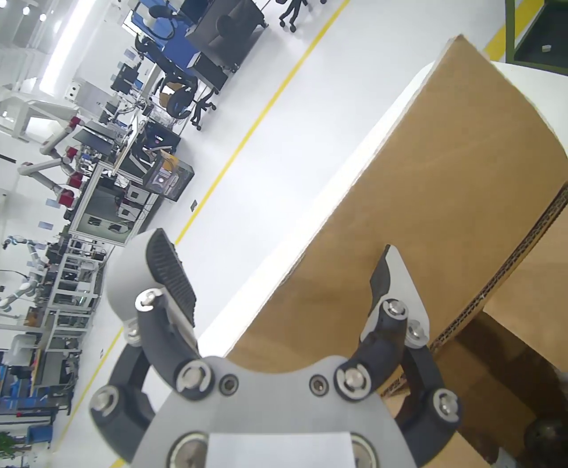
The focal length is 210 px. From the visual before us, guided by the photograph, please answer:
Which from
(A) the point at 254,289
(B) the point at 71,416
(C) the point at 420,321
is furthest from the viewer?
(B) the point at 71,416

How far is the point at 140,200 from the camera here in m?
2.96

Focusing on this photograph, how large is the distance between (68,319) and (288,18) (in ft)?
19.15

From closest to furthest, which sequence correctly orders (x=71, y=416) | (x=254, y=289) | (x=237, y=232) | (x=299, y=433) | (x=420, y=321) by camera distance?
(x=299, y=433)
(x=420, y=321)
(x=254, y=289)
(x=237, y=232)
(x=71, y=416)

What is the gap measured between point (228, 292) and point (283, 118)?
1464 mm

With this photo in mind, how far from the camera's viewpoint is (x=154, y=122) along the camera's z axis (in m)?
3.30

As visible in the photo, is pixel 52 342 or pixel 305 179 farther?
pixel 52 342

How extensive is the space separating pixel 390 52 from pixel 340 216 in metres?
1.72

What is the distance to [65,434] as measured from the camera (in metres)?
3.12

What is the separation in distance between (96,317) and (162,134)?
3479 millimetres

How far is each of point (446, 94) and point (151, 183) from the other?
299.6 cm

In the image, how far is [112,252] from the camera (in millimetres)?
4216

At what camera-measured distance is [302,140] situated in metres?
1.51

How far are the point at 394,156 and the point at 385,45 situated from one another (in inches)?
70.13

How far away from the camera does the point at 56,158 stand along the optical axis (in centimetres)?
278.0

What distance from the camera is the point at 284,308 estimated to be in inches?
5.17

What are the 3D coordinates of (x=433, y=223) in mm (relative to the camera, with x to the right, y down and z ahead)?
(93, -8, 122)

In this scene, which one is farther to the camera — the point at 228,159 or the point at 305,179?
the point at 228,159

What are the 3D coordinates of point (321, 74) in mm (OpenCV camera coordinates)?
(356, -1270, 1612)

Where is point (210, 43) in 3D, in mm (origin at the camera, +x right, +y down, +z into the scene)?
(-833, -2438, 2538)

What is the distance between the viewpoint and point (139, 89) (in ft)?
12.86

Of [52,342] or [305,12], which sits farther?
[52,342]

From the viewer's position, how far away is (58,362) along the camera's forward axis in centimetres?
342.2
